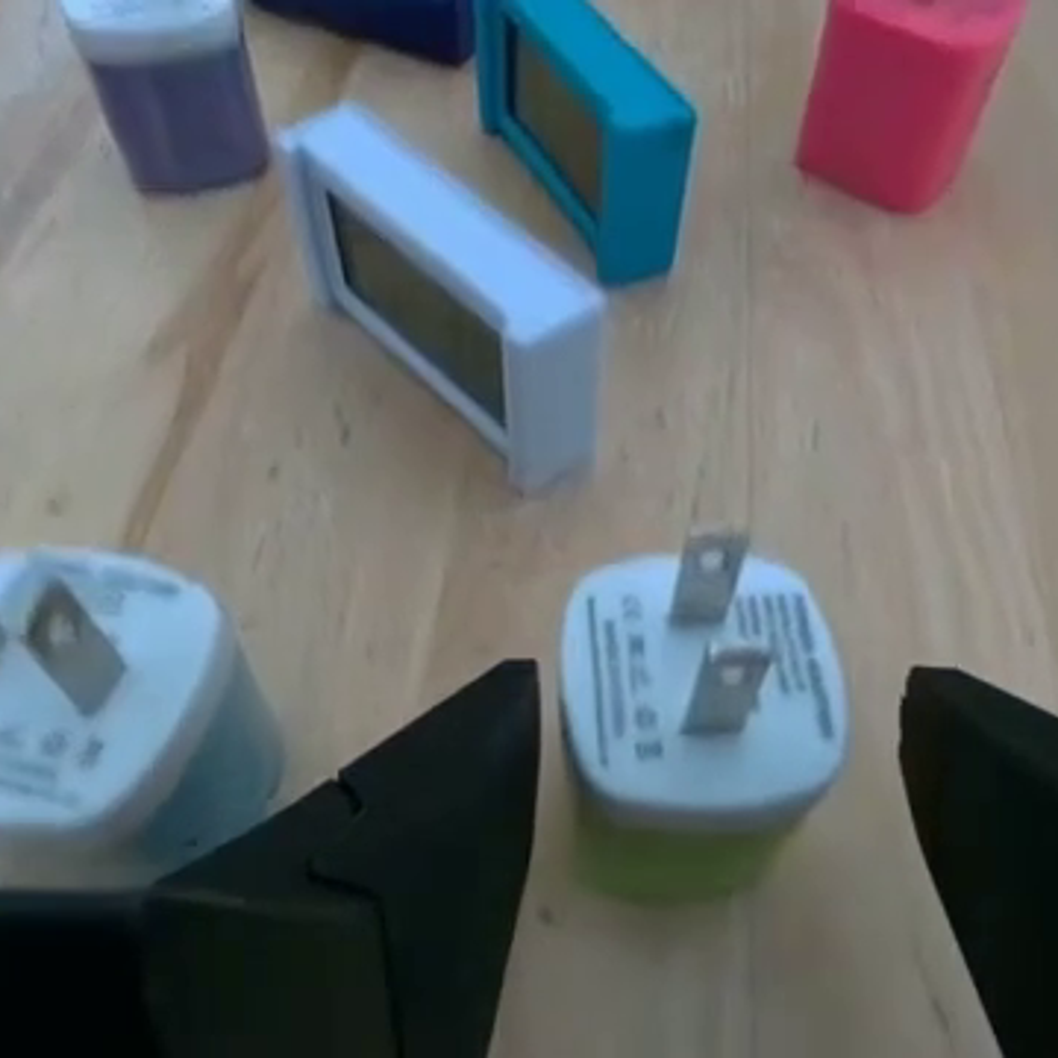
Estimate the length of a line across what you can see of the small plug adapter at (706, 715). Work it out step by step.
True span: about 2.9 cm
Edges: (566, 731), (843, 700)
Span in pixels = sqrt((843 - 566)^2 + (731 - 700)^2) = 279 px
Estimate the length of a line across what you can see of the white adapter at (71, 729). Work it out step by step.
True span: about 3.1 cm
Edges: (56, 846), (95, 552)
Span in pixels = sqrt((95 - 56)^2 + (846 - 552)^2) = 297 px
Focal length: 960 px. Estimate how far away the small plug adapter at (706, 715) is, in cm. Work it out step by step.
Distance = focal length * true span / span in pixels = 960 * 2.9 / 279 = 10.0 cm
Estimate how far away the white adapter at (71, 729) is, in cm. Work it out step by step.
Distance = focal length * true span / span in pixels = 960 * 3.1 / 297 = 10.0 cm
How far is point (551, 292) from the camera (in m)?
0.13
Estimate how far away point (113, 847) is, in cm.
9.5
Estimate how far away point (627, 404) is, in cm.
16.8
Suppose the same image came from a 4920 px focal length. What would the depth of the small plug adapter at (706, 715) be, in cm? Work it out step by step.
Distance = focal length * true span / span in pixels = 4920 * 2.9 / 279 = 51.1 cm
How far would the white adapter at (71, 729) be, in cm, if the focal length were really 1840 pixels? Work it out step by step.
Distance = focal length * true span / span in pixels = 1840 * 3.1 / 297 = 19.2 cm
